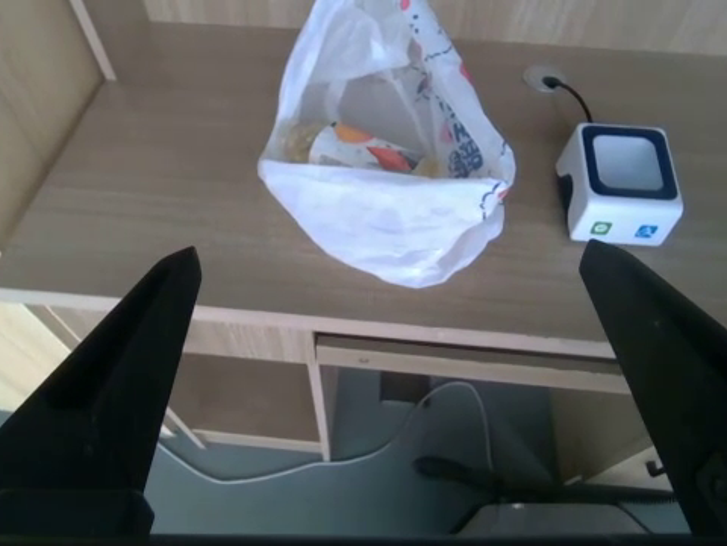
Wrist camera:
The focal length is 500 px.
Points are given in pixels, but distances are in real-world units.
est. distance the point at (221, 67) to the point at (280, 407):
0.633 m
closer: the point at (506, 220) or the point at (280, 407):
The point at (506, 220)
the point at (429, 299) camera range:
0.471 m
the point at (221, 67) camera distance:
0.662 m
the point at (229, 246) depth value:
0.496 m
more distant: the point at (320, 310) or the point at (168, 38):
The point at (168, 38)
